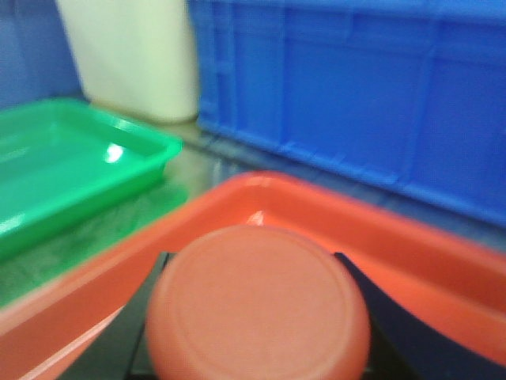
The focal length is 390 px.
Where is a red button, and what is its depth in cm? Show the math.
Pixel: (254, 302)
Edge pixels: (150, 302), (364, 302)
Span in the image = 364 - 150 = 214 px
Real span ≈ 4.2 cm
Depth = focal length · real span / span in the image = 390 · 4.2 / 214 = 7.7 cm
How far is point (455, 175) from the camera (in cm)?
33.5
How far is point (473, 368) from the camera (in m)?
0.066
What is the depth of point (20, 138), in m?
0.480
